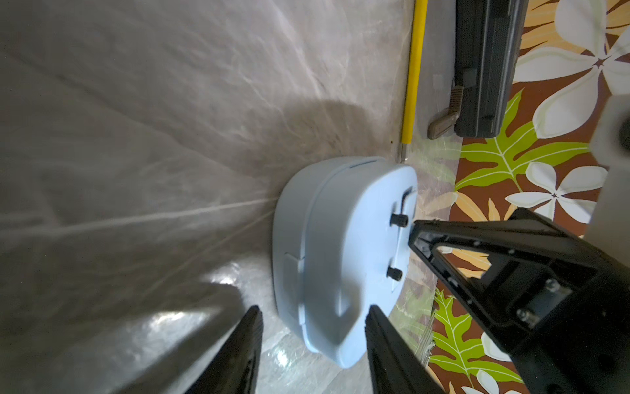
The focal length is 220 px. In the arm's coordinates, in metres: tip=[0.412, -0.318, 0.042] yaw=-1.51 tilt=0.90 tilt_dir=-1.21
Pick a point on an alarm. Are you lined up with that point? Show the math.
Alarm: pixel (340, 238)
Spot straight below the gripper: (313, 320)
Offset right in the picture ≈ 0.000 m
Offset up in the picture ≈ 0.038 m
Picture right, in the arm's axes = (cos(yaw), sin(yaw)) = (cos(-1.51), sin(-1.51)) = (0.061, -0.998)
Picture up, in the arm's axes = (-sin(yaw), cos(yaw)) = (0.998, 0.061)
Move = offset right × picture right + offset up × picture up = 0.000 × (0.061, -0.998) + 0.038 × (0.998, 0.061) = (0.038, 0.002) m
New position = tip + move = (0.412, -0.318) + (0.038, 0.002) = (0.450, -0.316) m
Distance to move = √(0.038² + 0.002²) = 0.038 m
Lined up (within 0.02 m)? 0.038 ≥ 0.02, so no
